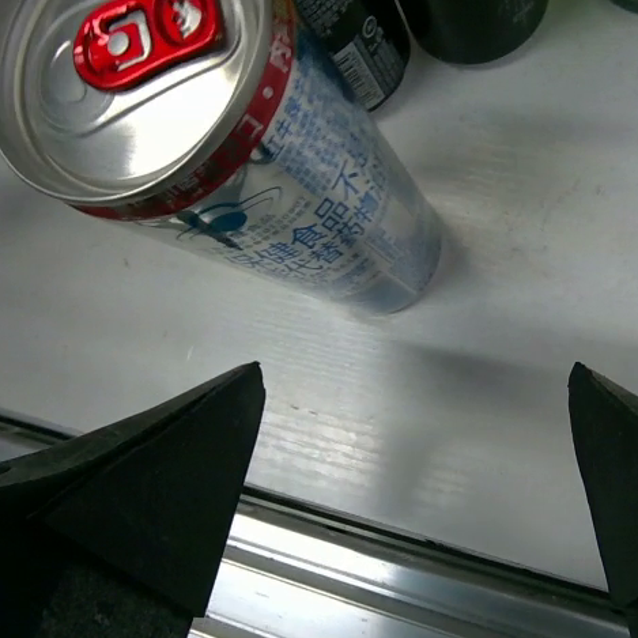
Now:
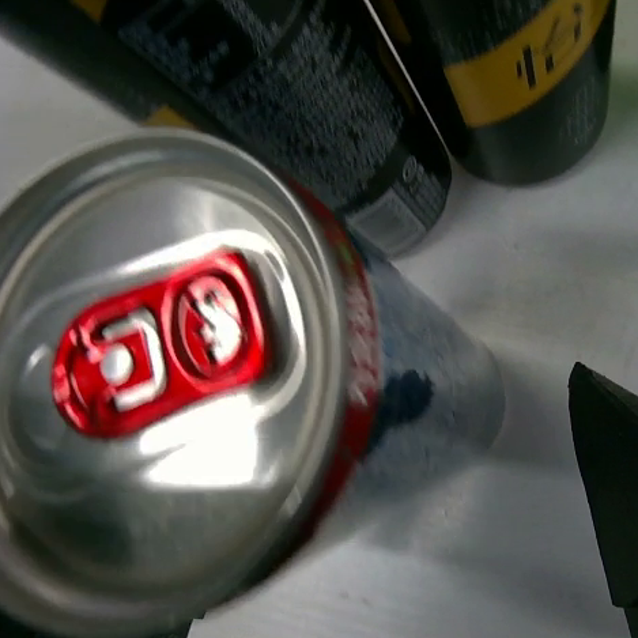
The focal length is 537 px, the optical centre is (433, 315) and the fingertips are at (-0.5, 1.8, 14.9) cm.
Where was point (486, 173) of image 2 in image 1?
[440, 50]
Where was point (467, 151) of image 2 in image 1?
[426, 32]
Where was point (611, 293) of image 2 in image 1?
[538, 160]
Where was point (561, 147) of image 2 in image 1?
[501, 21]
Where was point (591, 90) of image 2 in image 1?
out of view
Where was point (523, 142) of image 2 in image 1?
[471, 16]
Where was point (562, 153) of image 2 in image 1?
[504, 30]
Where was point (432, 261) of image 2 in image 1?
[390, 126]
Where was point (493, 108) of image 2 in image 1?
out of view
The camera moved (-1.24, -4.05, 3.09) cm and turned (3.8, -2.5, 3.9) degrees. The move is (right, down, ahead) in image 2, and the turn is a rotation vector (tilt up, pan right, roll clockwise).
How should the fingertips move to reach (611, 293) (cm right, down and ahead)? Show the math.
Same point in image 1: (538, 160)
Lens distortion: small
With the camera's turn undone = (538, 160) rotated by (-3.8, 2.5, -3.9) degrees = (551, 189)
Parallax in y = 189 - 293 = -104 px
Pixels from centre = 189 - 315 = -126 px
Depth = (focal length * move down - pixels from centre * move ahead) / parallax = (537 * (-4.05) - (-126) * 3.09) / (-104) = (-2174.85 - (-389.34)) / (-104) = -1785.51 / (-104) = 17.2 cm
Right of the camera = (x - centre x) * depth / focal length = (611 - 433) * 17.2 / 537 = 5.7 cm
Down from the camera = (y - centre y) * depth / focal length = (293 - 315) * 17.2 / 537 = -0.7 cm
From the fingertips = (right, down, depth) - fingertips = (5.7, -0.7, 17.2) - (-0.5, 1.8, 14.9) = (6.2, -2.5, 2.3) cm
Between the fingers? no
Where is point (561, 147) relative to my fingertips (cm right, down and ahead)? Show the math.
Same point in image 1: (501, 21)
Lens distortion: small
With the camera's turn undone = (501, 21) rotated by (-3.8, 2.5, -3.9) degrees = (504, 60)
Parallax in y = 60 - 147 = -87 px
Pixels from centre = 60 - 315 = -255 px
Depth = (focal length * move down - pixels from centre * move ahead) / parallax = (537 * (-4.05) - (-255) * 3.09) / (-87) = (-2174.85 - (-787.95)) / (-87) = -1386.9 / (-87) = 15.9 cm
Right of the camera = (x - centre x) * depth / focal length = (561 - 433) * 15.9 / 537 = 3.8 cm
Down from the camera = (y - centre y) * depth / focal length = (147 - 315) * 15.9 / 537 = -5.0 cm
From the fingertips = (right, down, depth) - fingertips = (3.8, -5.0, 15.9) - (-0.5, 1.8, 14.9) = (4.3, -6.8, 1.0) cm
Between the fingers? no
